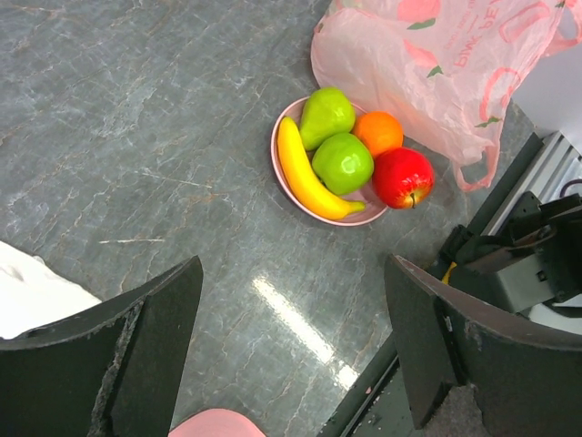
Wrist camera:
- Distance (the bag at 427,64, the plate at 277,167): 238 mm
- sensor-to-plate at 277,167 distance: 466 mm
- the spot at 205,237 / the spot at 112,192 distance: 118 mm
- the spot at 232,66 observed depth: 518 mm
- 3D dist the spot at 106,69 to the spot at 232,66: 166 mm
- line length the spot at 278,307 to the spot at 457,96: 349 mm
